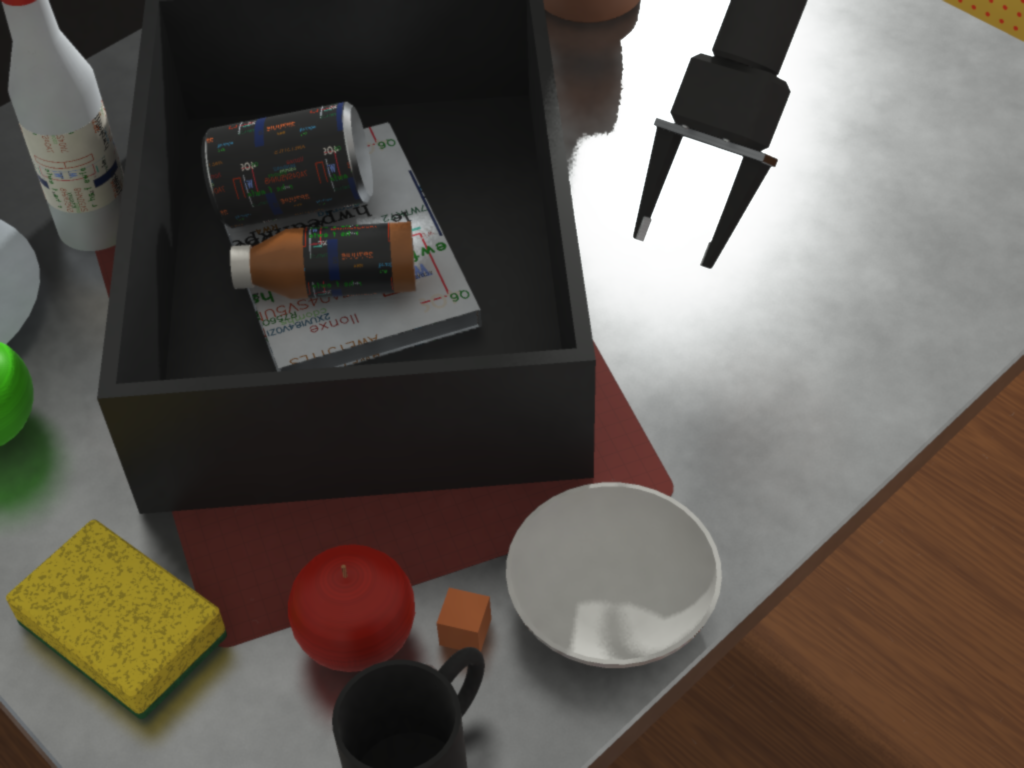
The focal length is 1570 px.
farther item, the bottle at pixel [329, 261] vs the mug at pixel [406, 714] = bottle
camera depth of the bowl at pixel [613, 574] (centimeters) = 98.4
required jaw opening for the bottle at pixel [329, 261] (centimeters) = 4.8
